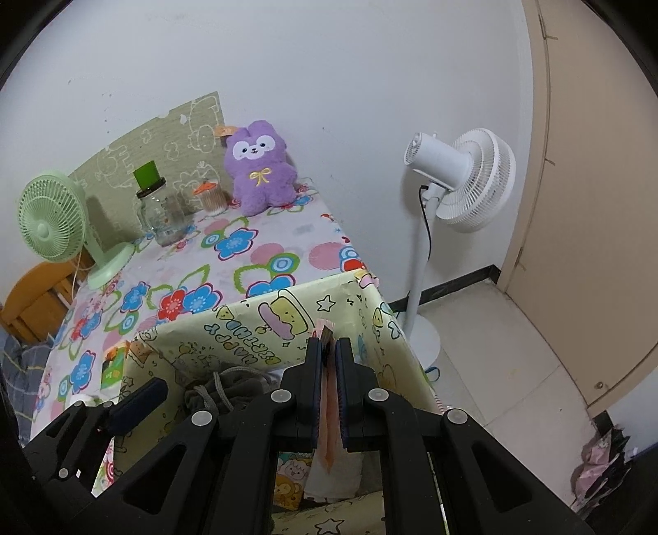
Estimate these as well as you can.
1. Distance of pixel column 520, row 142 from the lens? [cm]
65.7
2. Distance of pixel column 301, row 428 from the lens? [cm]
6.8
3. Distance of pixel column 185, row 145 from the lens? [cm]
47.4
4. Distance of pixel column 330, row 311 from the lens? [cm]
18.7
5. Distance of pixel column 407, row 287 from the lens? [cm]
101.1
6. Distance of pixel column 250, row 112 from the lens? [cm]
47.4
